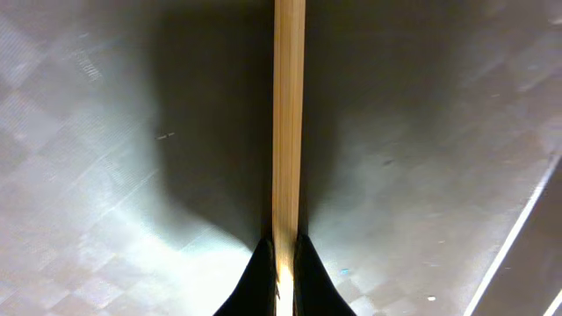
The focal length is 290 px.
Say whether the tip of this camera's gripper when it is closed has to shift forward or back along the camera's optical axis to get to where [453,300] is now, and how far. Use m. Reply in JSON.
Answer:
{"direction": "forward", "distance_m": 0.019}

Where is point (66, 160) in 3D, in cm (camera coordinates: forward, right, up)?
(7.9, -6.0, -0.1)

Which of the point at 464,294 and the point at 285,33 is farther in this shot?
the point at 464,294

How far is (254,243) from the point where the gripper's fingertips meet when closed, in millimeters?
10

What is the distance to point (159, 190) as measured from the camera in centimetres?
8.5

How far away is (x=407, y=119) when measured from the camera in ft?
0.266

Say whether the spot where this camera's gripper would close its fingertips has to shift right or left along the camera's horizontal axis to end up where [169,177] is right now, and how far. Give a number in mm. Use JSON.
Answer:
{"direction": "left", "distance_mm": 32}

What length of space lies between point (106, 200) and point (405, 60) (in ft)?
0.308

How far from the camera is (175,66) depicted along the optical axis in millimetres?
71

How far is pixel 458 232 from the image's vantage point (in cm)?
10.0

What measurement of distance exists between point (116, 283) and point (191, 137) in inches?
2.49

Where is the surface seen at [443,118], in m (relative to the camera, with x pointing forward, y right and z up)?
(0.082, 0.048, 0.011)

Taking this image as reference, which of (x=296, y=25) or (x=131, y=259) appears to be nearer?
(x=296, y=25)

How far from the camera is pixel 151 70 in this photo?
0.233ft

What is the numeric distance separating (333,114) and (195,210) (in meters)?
0.051

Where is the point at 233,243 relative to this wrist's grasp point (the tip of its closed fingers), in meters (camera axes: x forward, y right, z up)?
(0.000, -0.015, 0.006)

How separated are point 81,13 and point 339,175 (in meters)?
0.078

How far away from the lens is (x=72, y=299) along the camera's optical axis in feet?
0.330

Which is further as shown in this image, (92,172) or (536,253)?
(536,253)

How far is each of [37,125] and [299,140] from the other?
70mm

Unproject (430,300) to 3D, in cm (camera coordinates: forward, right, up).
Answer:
(11.3, 6.1, -5.8)

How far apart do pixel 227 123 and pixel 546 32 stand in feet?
0.285

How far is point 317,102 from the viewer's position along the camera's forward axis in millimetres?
77

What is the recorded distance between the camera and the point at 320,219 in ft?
0.307

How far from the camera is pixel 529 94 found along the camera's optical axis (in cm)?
8.1
